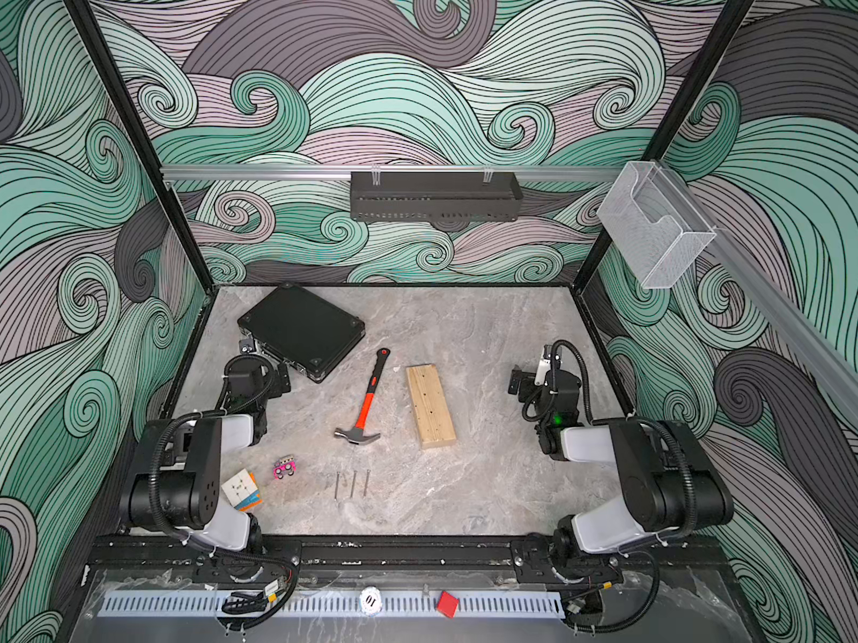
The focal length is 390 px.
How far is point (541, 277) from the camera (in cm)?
127.3
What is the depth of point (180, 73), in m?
0.815
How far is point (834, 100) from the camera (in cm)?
57.9
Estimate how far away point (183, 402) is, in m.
0.974
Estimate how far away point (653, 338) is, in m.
0.954
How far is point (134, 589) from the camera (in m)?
0.723
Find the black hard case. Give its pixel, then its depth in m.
(292, 322), 1.059 m
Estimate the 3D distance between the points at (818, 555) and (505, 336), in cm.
67.3
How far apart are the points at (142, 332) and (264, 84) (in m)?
0.633
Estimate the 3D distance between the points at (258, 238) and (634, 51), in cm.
98.1
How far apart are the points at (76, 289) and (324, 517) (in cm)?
65.9
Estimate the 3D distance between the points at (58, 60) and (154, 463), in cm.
74.6
